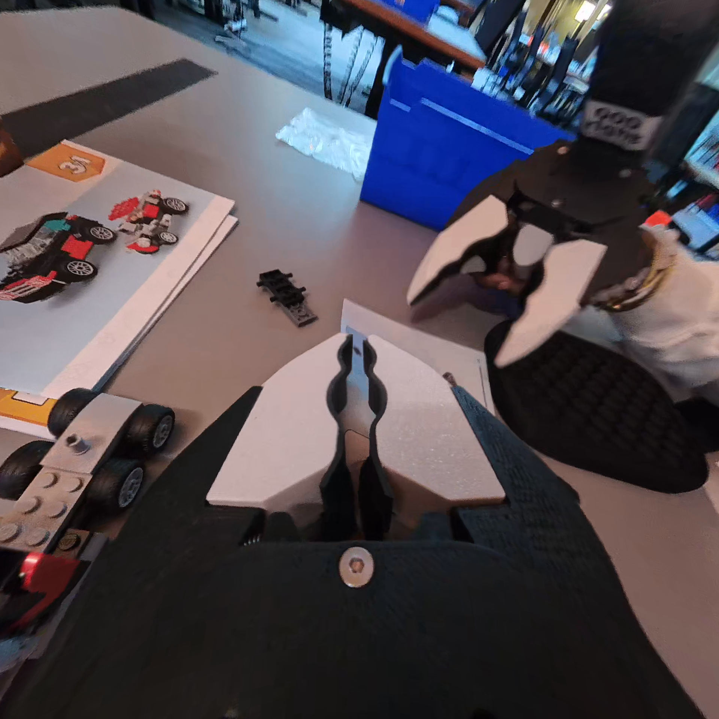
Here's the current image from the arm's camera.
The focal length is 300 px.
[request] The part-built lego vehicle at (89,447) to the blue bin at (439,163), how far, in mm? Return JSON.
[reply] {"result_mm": 338}
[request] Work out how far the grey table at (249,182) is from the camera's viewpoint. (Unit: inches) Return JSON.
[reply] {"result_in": 11.4}
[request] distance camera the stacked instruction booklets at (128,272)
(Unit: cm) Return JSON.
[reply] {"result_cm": 18.6}
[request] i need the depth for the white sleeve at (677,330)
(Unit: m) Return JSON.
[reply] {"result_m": 0.258}
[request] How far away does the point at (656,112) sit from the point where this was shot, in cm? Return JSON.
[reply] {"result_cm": 15.1}
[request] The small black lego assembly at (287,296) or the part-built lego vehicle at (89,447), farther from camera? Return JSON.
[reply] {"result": "small black lego assembly"}
